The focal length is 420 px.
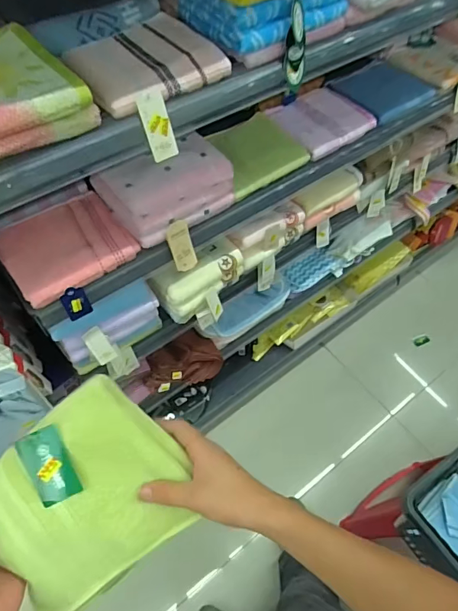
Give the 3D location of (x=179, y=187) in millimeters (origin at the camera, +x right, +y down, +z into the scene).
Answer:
(-79, -189, 668)

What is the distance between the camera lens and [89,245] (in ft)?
2.250

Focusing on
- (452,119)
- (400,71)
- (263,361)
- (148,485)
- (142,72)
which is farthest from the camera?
(263,361)

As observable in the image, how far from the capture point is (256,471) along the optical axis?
170.7 cm

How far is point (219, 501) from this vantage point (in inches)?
15.69

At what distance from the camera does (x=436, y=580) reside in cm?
33.9

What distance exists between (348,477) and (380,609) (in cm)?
150.7

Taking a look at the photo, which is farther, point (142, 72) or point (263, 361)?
point (263, 361)

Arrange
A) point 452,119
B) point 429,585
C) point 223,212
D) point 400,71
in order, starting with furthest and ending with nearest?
point 452,119 > point 400,71 > point 223,212 > point 429,585

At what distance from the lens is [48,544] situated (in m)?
0.391

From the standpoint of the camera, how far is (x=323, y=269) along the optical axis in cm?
135.5

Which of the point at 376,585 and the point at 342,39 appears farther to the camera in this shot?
the point at 342,39

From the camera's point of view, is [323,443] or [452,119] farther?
[323,443]

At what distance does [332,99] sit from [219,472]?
0.835 metres

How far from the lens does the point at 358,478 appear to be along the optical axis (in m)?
1.720

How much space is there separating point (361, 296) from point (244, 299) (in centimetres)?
68.9

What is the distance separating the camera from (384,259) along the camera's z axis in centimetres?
167.6

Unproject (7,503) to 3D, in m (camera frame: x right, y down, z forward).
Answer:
(-0.209, 0.187, 0.393)

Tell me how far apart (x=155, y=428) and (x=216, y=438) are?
133.2 centimetres

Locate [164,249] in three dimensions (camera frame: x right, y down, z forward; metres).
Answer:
(-0.111, -0.097, 0.723)

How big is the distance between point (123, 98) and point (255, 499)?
46.8 centimetres

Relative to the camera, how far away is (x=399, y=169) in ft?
3.643

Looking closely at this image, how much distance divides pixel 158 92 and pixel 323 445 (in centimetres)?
157.3
